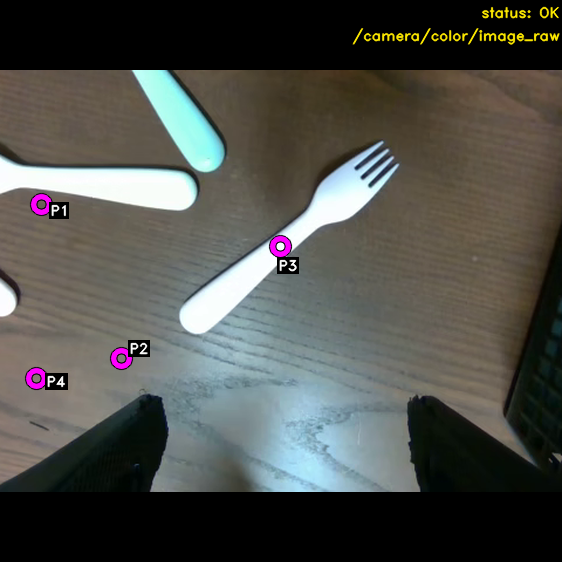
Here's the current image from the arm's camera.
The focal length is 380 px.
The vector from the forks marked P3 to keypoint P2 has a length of 0.127m.
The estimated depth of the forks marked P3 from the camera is 0.227m.
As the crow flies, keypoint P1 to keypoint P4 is 0.115m.
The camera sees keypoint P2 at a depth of 0.246m.
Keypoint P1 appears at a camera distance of 0.228m.
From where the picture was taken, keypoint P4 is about 0.251m away.
